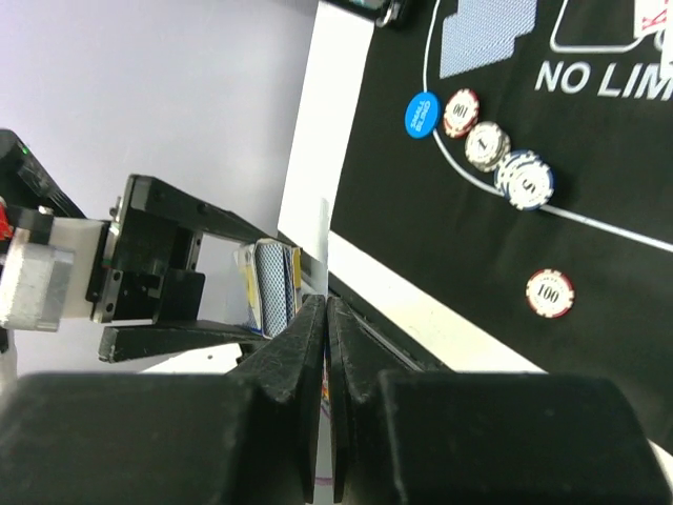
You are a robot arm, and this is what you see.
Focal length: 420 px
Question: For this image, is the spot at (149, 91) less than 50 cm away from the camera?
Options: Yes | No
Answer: No

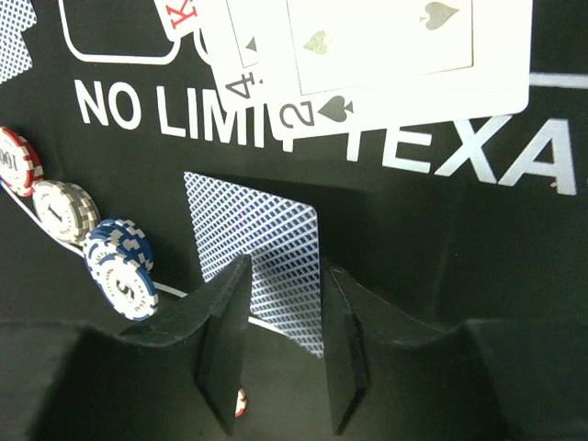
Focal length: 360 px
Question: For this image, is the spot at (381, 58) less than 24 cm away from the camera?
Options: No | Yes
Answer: Yes

